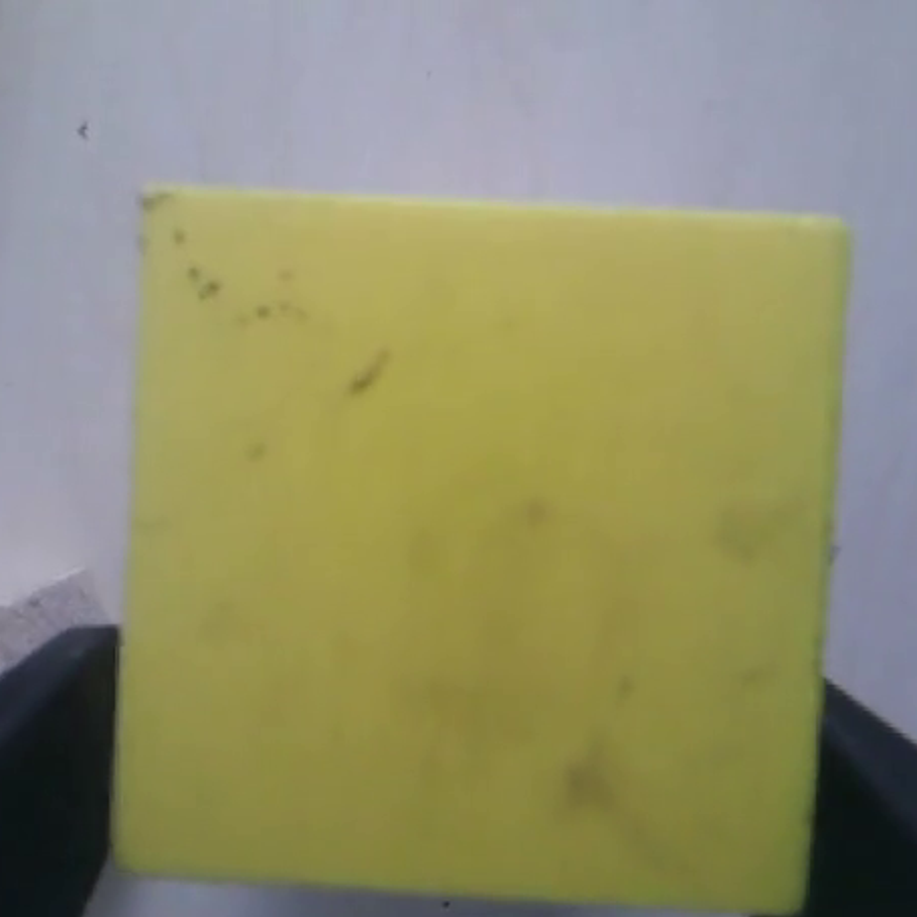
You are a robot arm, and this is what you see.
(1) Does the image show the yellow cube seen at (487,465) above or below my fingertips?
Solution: The yellow cube seen at (487,465) appears above the fingertips in the image.
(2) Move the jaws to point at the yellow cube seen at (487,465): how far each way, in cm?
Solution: Jog 0.4 centimetres to the right and 4.0 centimetres up.
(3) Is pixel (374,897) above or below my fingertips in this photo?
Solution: Pixel (374,897) appears below the fingertips in the photo.
